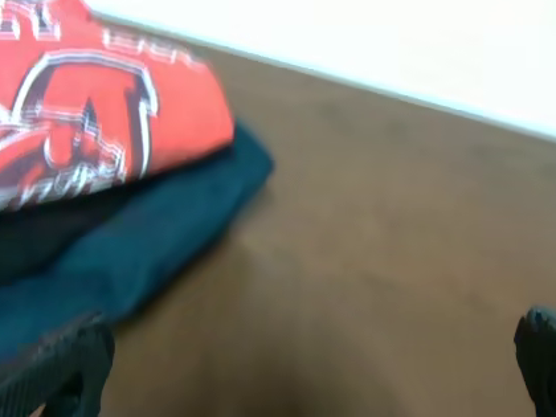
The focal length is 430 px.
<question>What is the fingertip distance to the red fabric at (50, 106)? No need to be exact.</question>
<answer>approx. 175 millimeters</answer>
